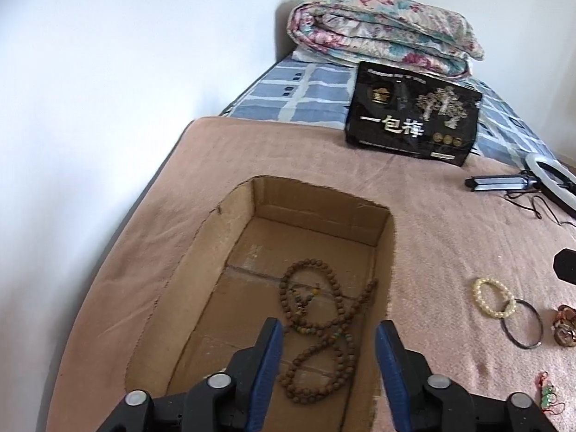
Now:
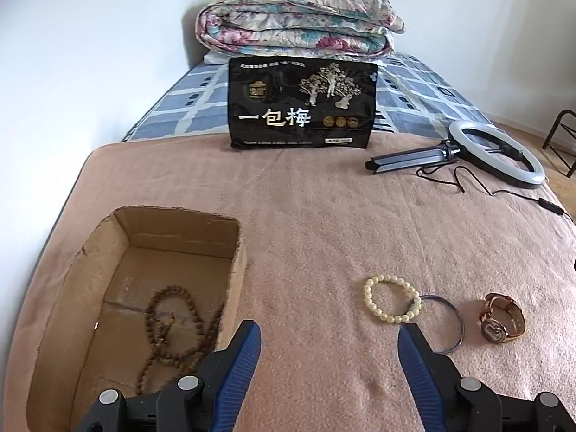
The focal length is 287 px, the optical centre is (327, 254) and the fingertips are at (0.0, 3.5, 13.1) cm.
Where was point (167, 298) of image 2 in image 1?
[304, 271]
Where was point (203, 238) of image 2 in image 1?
[344, 220]
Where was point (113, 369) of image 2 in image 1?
[234, 334]
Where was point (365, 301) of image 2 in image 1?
[474, 296]
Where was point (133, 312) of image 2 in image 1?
[263, 280]
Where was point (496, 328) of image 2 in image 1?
[567, 332]
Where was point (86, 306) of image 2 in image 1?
[210, 266]
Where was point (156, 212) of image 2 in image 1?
[302, 187]
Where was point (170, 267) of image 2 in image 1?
[305, 242]
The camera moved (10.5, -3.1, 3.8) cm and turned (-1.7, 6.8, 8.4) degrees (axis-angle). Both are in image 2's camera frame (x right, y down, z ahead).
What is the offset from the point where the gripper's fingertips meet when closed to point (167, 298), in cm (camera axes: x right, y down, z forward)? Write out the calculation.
Same point in image 1: (304, 271)
Lens distortion: too large to triangulate
Depth ≈ 25.8 cm
Right of the camera ≈ -16.3 cm
Down from the camera ≈ 4.5 cm
From the fingertips = (right, down, depth) - fingertips = (-16.3, 4.5, 25.8) - (0.0, 3.5, 13.1) = (-16.3, 1.0, 12.7) cm
Between the fingers? no
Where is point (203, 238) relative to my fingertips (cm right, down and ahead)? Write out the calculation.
Same point in image 1: (344, 220)
Lens distortion: too large to triangulate
Depth ≈ 28.1 cm
Right of the camera ≈ -13.0 cm
Down from the camera ≈ -1.7 cm
From the fingertips = (right, down, depth) - fingertips = (-13.0, -1.7, 28.1) - (0.0, 3.5, 13.1) = (-13.0, -5.2, 15.0) cm
Between the fingers? no
